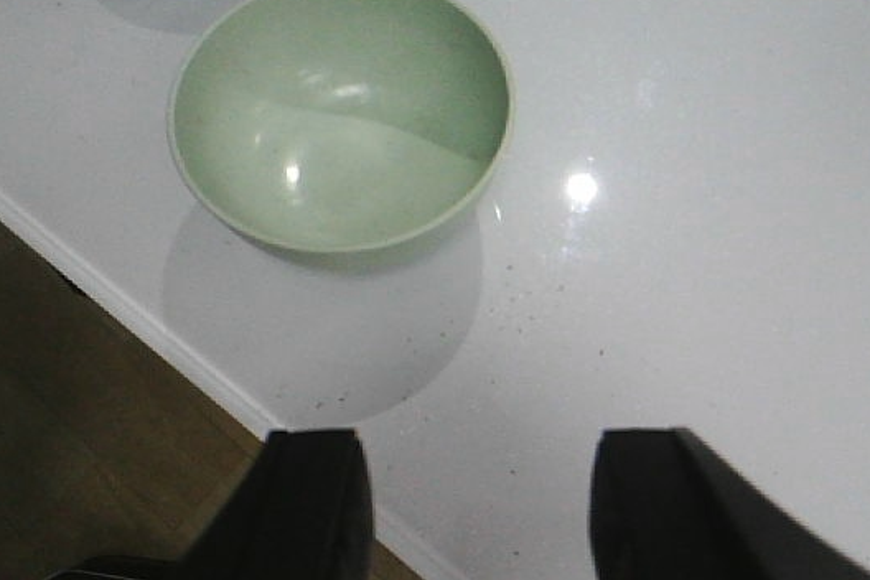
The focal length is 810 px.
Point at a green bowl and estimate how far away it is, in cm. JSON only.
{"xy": [340, 109], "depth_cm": 36.3}
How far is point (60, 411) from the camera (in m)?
1.184
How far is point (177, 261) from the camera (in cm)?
35.0
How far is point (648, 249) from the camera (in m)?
0.357
